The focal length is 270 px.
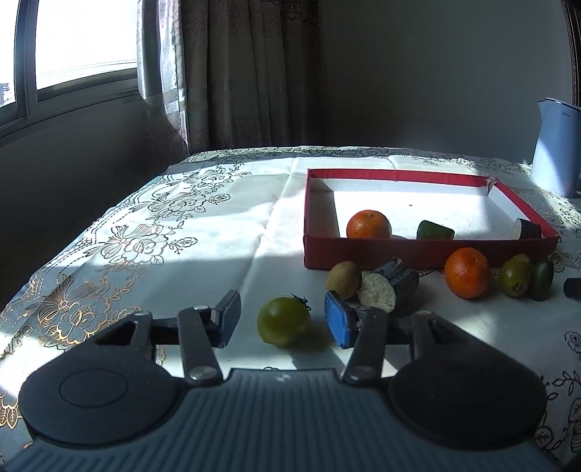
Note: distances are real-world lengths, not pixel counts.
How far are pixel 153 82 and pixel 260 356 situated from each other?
0.785 metres

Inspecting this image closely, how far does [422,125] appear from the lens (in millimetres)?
1133

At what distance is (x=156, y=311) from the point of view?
197 millimetres

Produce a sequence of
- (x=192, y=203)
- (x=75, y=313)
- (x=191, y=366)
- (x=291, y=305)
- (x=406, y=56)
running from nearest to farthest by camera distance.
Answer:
(x=191, y=366) < (x=291, y=305) < (x=75, y=313) < (x=192, y=203) < (x=406, y=56)

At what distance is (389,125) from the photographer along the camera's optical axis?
1.198m

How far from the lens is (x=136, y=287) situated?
0.224 metres

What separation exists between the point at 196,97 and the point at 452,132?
116.7 centimetres

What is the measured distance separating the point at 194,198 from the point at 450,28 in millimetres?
1417

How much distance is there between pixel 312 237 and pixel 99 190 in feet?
2.355

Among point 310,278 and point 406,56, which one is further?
point 406,56

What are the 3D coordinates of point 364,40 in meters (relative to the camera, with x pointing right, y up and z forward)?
(0.397, 0.929, 1.049)

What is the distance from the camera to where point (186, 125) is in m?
0.672

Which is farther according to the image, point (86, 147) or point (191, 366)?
point (86, 147)

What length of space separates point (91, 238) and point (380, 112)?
1295mm

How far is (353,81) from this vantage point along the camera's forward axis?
116.8cm

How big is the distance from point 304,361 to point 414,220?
22.7 centimetres

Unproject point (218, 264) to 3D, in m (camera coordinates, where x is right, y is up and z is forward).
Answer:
(-0.063, -0.033, 0.255)

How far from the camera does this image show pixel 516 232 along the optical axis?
25.0cm

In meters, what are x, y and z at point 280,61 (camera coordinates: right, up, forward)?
(-0.010, 0.643, 0.888)

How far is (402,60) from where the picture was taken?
1.026 meters

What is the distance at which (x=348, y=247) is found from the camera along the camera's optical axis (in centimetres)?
22.1

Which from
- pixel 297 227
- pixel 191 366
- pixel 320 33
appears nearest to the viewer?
pixel 191 366

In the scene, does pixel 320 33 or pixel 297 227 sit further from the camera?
pixel 320 33
